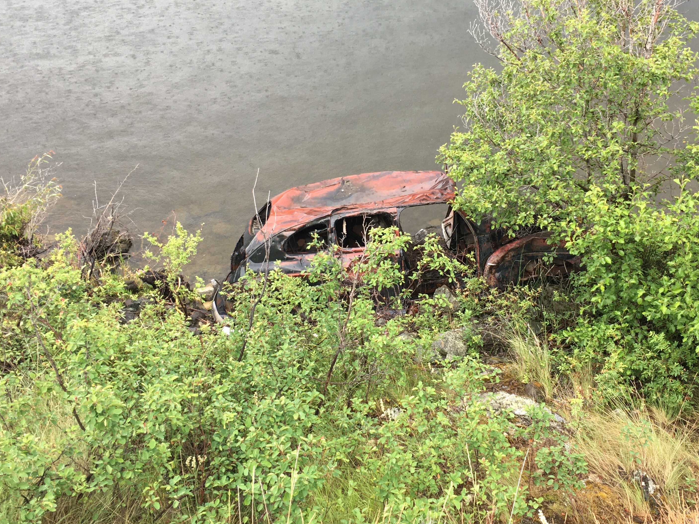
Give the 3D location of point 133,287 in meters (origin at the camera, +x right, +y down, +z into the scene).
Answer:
(-3.12, 0.36, 8.96)

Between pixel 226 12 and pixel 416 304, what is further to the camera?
pixel 226 12

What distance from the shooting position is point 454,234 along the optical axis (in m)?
8.08

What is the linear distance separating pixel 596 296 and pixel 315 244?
9.50 ft

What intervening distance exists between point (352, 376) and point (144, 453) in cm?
191

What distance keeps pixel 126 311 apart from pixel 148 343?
165 inches

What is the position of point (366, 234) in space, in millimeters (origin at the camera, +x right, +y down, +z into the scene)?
(210, -342, 7322)

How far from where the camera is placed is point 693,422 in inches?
220

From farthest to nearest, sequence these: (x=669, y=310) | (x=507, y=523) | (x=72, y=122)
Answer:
1. (x=72, y=122)
2. (x=669, y=310)
3. (x=507, y=523)

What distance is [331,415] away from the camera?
4.24 m

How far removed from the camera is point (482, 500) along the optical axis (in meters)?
3.67

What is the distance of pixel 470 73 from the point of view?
25.5 ft

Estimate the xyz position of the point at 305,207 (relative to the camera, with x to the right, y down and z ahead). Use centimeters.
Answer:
(-54, -68, 751)

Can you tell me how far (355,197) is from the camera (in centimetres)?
760

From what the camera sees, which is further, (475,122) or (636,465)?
(475,122)

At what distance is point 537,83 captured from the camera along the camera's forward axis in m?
6.84

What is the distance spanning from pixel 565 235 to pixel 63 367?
16.0 feet

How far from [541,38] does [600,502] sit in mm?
5957

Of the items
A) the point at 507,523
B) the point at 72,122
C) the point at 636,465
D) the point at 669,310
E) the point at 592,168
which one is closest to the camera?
the point at 507,523

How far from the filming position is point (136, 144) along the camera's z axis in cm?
1170

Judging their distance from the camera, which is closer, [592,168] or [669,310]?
[669,310]

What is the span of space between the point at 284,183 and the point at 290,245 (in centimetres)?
388

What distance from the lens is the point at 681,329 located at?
5.66 meters
